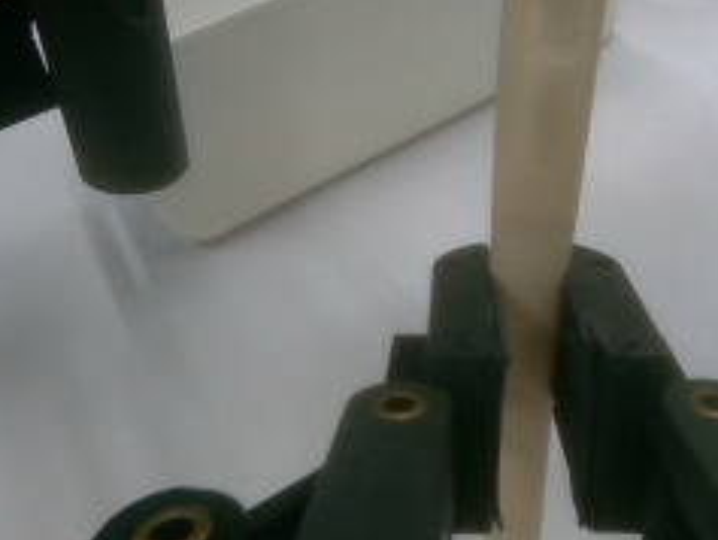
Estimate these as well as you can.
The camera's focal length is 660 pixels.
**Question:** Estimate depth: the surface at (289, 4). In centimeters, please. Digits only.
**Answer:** 26.5

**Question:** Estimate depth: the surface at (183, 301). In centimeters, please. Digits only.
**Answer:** 29.6

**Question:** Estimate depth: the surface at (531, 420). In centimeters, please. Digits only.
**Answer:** 9.8

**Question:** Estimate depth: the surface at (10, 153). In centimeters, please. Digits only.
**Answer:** 44.1

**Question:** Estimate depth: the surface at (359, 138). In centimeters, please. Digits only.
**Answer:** 31.4

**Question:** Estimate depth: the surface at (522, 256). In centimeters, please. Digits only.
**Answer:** 8.8

